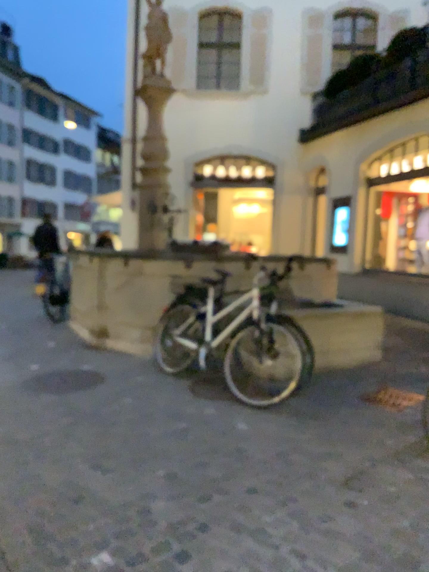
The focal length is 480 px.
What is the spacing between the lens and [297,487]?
8.25 ft

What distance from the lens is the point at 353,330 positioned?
4.80 metres

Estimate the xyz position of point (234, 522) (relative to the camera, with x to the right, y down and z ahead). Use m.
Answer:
(0.10, 1.11, 2.21)

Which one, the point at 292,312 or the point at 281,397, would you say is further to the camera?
the point at 292,312

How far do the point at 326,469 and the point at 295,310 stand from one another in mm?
2156

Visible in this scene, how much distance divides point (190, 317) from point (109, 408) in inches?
51.2

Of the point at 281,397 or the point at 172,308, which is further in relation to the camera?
the point at 172,308

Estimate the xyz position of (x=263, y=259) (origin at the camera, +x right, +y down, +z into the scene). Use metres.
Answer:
(0.44, -0.18, 4.25)

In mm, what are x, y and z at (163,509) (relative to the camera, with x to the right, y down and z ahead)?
(-242, 1100, 2316)

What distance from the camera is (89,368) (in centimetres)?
468

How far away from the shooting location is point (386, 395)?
12.7ft

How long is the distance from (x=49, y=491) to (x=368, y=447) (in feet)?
6.15

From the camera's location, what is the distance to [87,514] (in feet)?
7.48

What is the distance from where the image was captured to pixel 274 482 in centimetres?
256

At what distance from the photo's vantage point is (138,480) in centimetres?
257

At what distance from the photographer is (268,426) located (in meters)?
3.28

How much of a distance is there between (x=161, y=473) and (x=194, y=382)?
1661 mm

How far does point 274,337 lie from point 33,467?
1.96 metres

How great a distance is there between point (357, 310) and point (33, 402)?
310cm

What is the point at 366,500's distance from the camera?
7.86 feet
